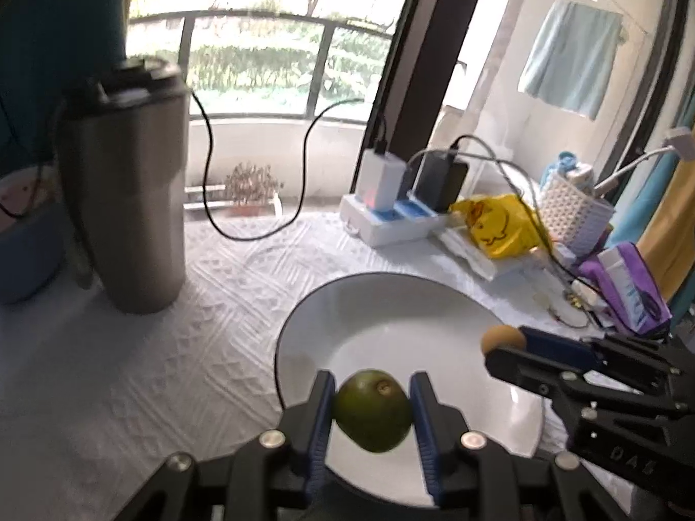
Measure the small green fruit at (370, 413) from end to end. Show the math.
Physical size ≈ 2.7 cm
Edge pixels: (348, 437), (400, 384)
Size in pixels = √((400 - 348)² + (437 - 384)²) = 74 px
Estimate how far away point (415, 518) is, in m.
0.14
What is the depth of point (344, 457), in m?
0.14
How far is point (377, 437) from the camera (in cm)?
10.2
